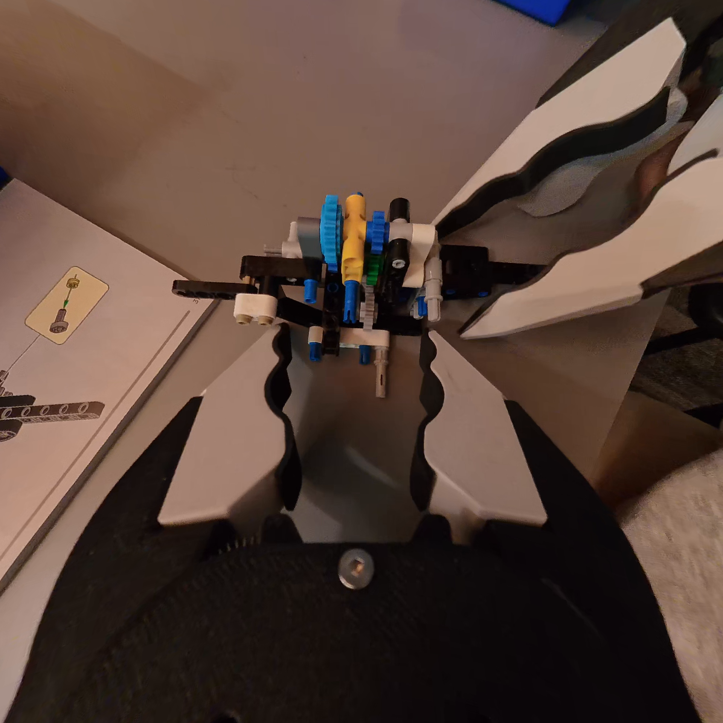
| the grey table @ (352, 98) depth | 7.2 inches |
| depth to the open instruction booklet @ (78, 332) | 5.7 inches |
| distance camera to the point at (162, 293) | 5.9 inches |
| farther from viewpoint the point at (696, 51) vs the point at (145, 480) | the point at (696, 51) |
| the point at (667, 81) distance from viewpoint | 4.0 inches |
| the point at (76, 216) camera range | 6.2 inches |
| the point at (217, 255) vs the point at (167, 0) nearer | the point at (217, 255) |
